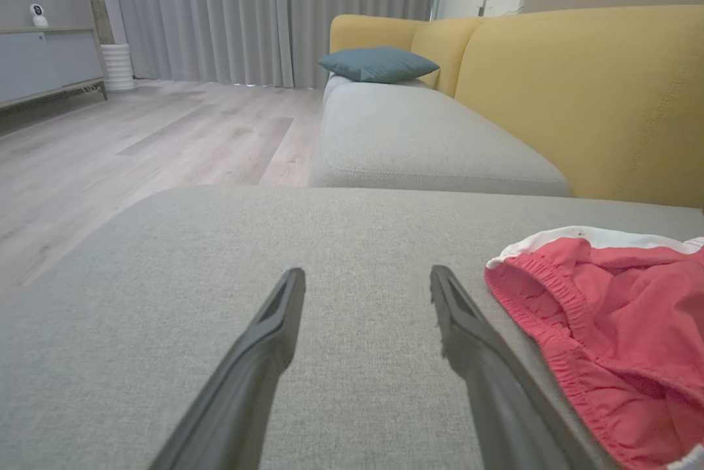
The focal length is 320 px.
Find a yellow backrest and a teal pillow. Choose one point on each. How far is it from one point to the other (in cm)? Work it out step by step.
Yellow backrest: at (636, 90), depth ≈ 57.1 cm
Teal pillow: at (367, 64), depth ≈ 152.1 cm
Difference across the image ≈ 77.6 cm
Depth difference = 152.1 - 57.1 = 95.0 cm
Distance = √(difference across the image² + depth difference²) = √(77.6² + 95.0²) = 122.7 cm
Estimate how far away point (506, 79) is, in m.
1.039
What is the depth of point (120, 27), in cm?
293.6
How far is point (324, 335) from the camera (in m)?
0.226
